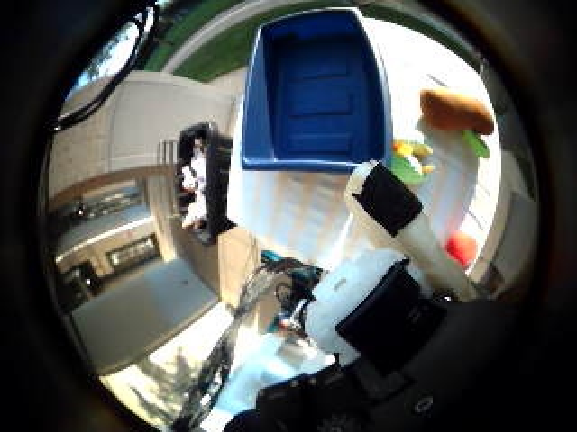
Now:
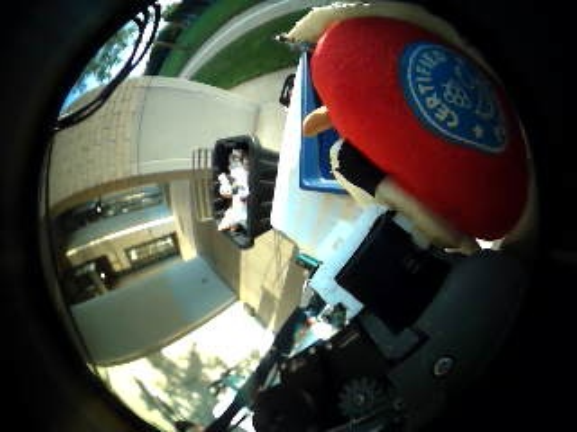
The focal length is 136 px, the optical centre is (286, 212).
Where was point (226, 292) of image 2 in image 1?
[207, 293]
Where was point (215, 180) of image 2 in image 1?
[180, 173]
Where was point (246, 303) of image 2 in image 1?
[228, 303]
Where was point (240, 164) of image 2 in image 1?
[201, 154]
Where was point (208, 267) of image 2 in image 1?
[188, 268]
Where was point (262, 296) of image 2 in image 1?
[241, 295]
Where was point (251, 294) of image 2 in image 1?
[232, 294]
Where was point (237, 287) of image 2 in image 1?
[218, 288]
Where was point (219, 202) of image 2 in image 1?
[184, 197]
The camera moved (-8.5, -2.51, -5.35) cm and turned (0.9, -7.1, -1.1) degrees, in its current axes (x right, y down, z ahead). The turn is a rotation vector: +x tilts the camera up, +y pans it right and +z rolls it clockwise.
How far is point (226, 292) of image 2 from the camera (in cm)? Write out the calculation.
Match in image 1: (207, 293)
Lens distortion: too large to triangulate
Depth by eye ≈ 290.2 cm
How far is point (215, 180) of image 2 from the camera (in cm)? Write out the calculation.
Match in image 1: (180, 173)
Lens distortion: too large to triangulate
Depth by eye ≈ 75.3 cm
